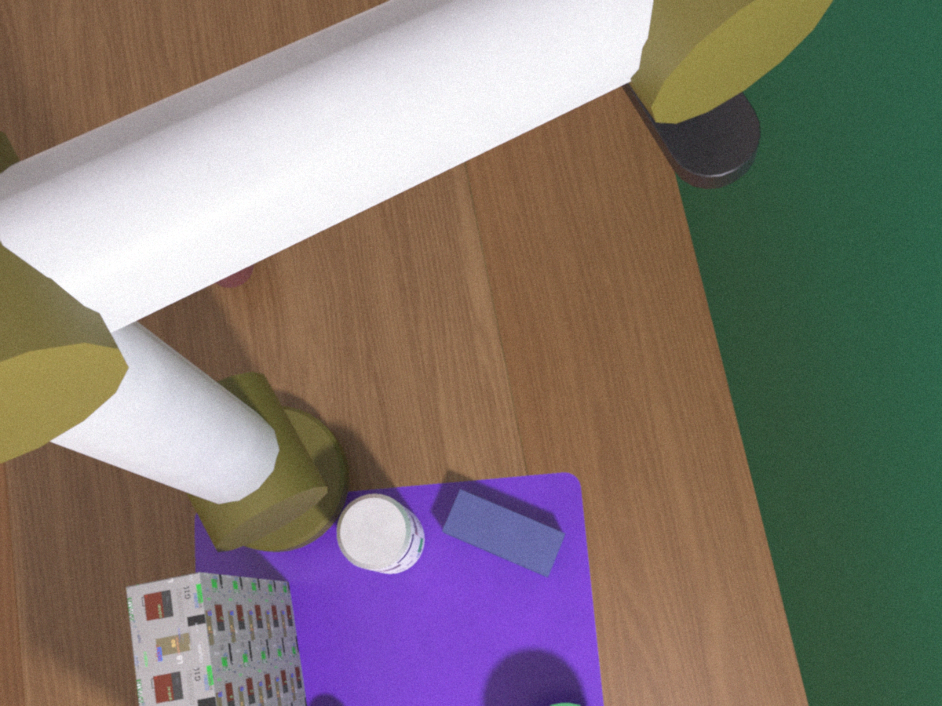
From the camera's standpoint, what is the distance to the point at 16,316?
42.3 cm

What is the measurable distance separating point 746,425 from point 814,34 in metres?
0.775

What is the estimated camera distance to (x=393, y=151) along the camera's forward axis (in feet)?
1.604

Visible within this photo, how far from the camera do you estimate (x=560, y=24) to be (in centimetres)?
50.1

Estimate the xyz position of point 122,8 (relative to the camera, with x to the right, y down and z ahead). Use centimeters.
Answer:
(-39.4, -39.0, 122.6)

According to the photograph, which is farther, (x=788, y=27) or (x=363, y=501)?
(x=363, y=501)

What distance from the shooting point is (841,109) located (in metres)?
1.032

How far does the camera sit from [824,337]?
1.221m

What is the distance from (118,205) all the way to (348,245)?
27.40 inches

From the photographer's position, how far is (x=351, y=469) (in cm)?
108.8

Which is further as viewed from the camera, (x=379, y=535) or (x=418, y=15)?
(x=379, y=535)

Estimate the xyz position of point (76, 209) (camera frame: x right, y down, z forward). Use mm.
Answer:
(-162, -59, 445)

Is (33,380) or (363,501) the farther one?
(363,501)

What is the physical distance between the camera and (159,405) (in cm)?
62.2

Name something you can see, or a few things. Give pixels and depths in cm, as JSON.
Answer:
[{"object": "block", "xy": [503, 533], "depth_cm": 102.8}]

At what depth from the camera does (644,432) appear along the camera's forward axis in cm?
177.5

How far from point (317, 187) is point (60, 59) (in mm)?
873

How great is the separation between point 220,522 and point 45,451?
1.049 feet
